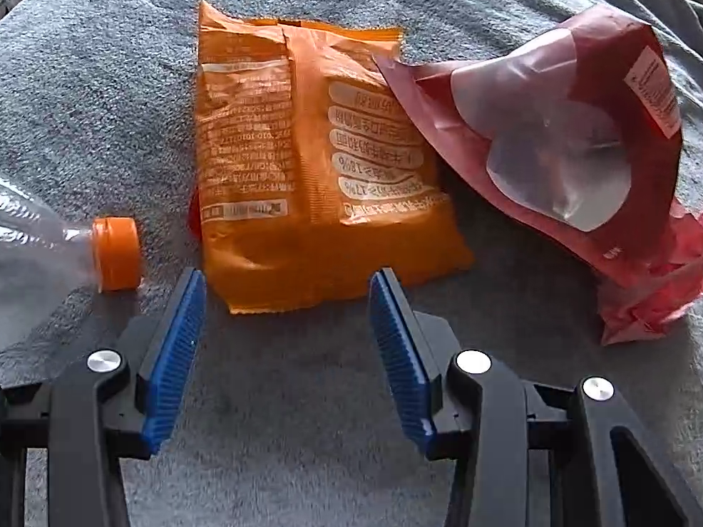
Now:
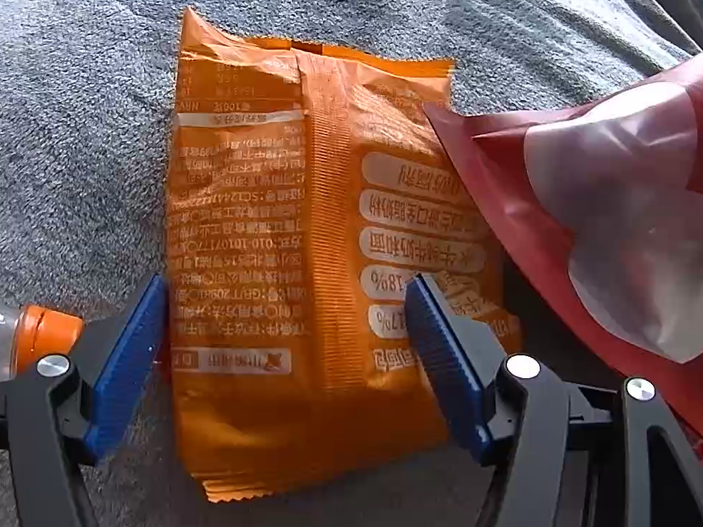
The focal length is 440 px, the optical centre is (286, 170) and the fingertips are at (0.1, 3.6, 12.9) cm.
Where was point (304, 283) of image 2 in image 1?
[293, 158]
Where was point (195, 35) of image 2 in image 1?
[208, 16]
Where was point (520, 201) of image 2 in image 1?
[448, 121]
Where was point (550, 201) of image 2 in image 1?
[471, 118]
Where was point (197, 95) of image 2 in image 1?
[213, 53]
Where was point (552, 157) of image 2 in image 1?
[472, 88]
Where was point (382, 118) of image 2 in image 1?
[343, 64]
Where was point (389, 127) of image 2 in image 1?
[348, 68]
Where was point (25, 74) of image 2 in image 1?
[74, 54]
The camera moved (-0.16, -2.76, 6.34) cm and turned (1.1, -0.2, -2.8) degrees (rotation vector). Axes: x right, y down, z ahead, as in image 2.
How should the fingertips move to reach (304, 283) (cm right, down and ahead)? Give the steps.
In image 1: (293, 158)
Lens distortion: small
With the camera's turn undone = (293, 158) rotated by (-1.1, 0.2, 2.8) degrees = (295, 167)
Parallax in y = 167 - 283 = -116 px
Pixels from centre = 167 - 170 = -3 px
Depth = (focal length * move down - pixels from centre * move ahead) / parallax = (440 * (-2.76) - (-3) * 6.34) / (-116) = (-1214.4 - (-19.02)) / (-116) = -1195.38 / (-116) = 10.3 cm
Right of the camera = (x - centre x) * depth / focal length = (304 - 286) * 10.3 / 440 = 0.4 cm
Down from the camera = (y - centre y) * depth / focal length = (283 - 170) * 10.3 / 440 = 2.6 cm
Offset = (right, down, depth) - fingertips = (0.4, 2.6, 10.3) - (0.1, 3.6, 12.9) = (0.3, -1.0, -2.6) cm
Would the fingertips close on that exact spot? maybe
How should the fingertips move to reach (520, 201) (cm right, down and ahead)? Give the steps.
In image 1: (448, 121)
Lens distortion: too large to triangulate
Depth ≈ 13.9 cm
Right of the camera ≈ 8.2 cm
Down from the camera ≈ 1.1 cm
Offset = (right, down, depth) - fingertips = (8.2, 1.1, 13.9) - (0.1, 3.6, 12.9) = (8.1, -2.5, 1.0) cm
Would the fingertips close on that exact spot? no
